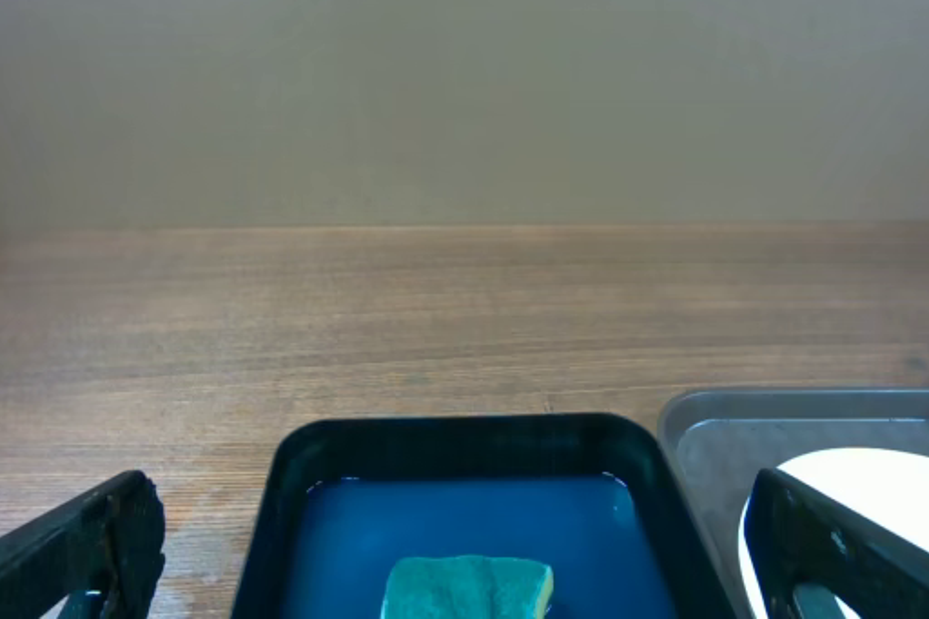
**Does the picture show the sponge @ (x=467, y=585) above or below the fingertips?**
below

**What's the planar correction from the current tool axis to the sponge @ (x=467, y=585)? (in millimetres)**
right by 6 and down by 133

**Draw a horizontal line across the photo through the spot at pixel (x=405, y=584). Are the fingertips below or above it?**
above

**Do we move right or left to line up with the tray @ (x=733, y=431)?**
right

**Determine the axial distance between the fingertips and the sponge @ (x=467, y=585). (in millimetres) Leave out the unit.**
86

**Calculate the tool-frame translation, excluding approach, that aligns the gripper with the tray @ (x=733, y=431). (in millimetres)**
right by 167 and down by 155

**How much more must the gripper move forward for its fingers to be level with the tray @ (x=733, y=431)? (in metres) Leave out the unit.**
0.207

